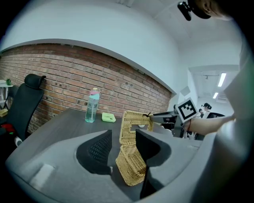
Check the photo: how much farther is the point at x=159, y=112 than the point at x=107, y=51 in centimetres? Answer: 61.1 centimetres
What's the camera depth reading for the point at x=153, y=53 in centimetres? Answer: 68.6 centimetres
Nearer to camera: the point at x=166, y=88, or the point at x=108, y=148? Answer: the point at x=108, y=148
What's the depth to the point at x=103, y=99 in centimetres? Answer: 65.5 centimetres
